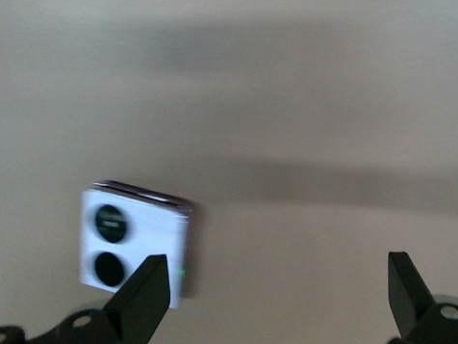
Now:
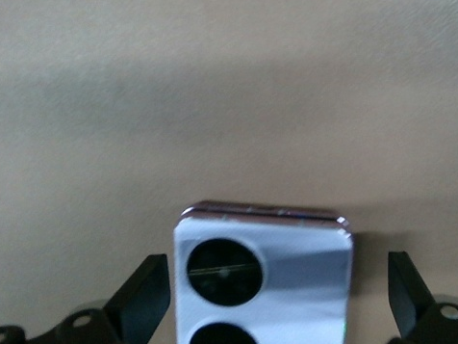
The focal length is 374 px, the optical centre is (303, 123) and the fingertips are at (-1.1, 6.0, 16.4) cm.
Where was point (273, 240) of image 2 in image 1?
[140, 211]
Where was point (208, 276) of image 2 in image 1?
[102, 224]
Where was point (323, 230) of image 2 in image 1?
[168, 211]
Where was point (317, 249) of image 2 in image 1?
[163, 220]
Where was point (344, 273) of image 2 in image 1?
[177, 237]
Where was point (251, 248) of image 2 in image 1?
[127, 213]
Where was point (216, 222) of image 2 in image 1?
[110, 194]
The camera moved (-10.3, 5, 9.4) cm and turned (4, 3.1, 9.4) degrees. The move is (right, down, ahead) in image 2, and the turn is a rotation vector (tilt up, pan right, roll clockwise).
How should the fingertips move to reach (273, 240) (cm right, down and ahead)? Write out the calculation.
In image 1: (140, 211)
Lens distortion: small
With the camera's turn undone = (140, 211) rotated by (-4, -3.1, -9.4) degrees = (131, 270)
Parallax in x = 131 − 273 = -142 px
Pixels from centre = 131 − 303 = -172 px
Depth = (focal length × move right − pixels from centre × move ahead) ÷ parallax = (374 × (-10.3) − (-172) × 9.4) ÷ (-142) = (-3852.2 − (-1616.8)) ÷ (-142) = -2235.4 ÷ (-142) = 15.7 cm
Right of the camera = (x − centre x) × depth ÷ focal length = (273 − 303) × 15.7 ÷ 374 = -1.3 cm
Down from the camera = (y − centre y) × depth ÷ focal length = (240 − 123) × 15.7 ÷ 374 = 4.9 cm
From the fingertips = (right, down, depth) − fingertips = (-1.3, 4.9, 15.7) − (-1.1, 6.0, 16.4) = (-0.2, -1.1, -0.7) cm
Would the fingertips close on that exact spot? maybe
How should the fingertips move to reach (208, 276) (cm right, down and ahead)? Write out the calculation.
In image 1: (102, 224)
Lens distortion: small
With the camera's turn undone = (102, 224) rotated by (-4, -3.1, -9.4) degrees = (92, 291)
Parallax in x = 92 − 208 = -116 px
Pixels from centre = 92 − 303 = -211 px
Depth = (focal length × move right − pixels from centre × move ahead) ÷ parallax = (374 × (-10.3) − (-211) × 9.4) ÷ (-116) = (-3852.2 − (-1983.4)) ÷ (-116) = -1868.8 ÷ (-116) = 16.1 cm
Right of the camera = (x − centre x) × depth ÷ focal length = (208 − 303) × 16.1 ÷ 374 = -4.1 cm
Down from the camera = (y − centre y) × depth ÷ focal length = (276 − 123) × 16.1 ÷ 374 = 6.6 cm
From the fingertips = (right, down, depth) − fingertips = (-4.1, 6.6, 16.1) − (-1.1, 6.0, 16.4) = (-3.0, 0.6, -0.3) cm
Would the fingertips close on that exact spot? maybe
